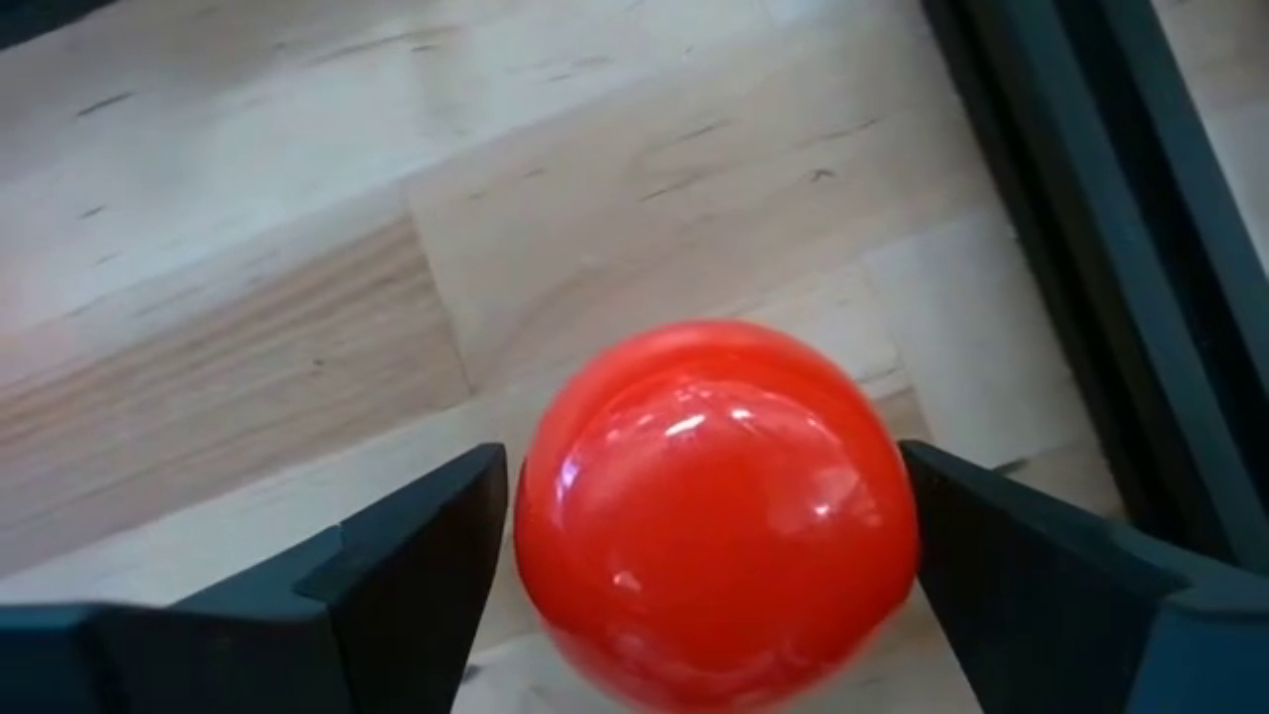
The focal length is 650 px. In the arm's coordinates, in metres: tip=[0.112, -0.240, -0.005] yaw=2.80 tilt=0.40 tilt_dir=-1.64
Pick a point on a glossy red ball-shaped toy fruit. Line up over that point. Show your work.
Glossy red ball-shaped toy fruit: pixel (714, 510)
Where the gripper would land: (705, 471)
Gap right in the picture ≈ 0.001 m
Gap up in the picture ≈ -0.001 m
Picture right, in the arm's axes = (cos(yaw), sin(yaw)) = (cos(2.80), sin(2.80)) = (-0.942, 0.335)
Picture up, in the arm's axes = (-sin(yaw), cos(yaw)) = (-0.335, -0.942)
Move = gap right × picture right + gap up × picture up = 0.001 × (-0.942, 0.335) + (-0.001) × (-0.335, -0.942) = (-0.001, 0.001) m
Goal = tip + move = (0.112, -0.240) + (-0.001, 0.001) = (0.111, -0.239) m
Distance to move = √((-0.001)² + 0.001²) = 0.001 m
Lined up before moving (within 0.02 m)? 0.001 < 0.02, so yes
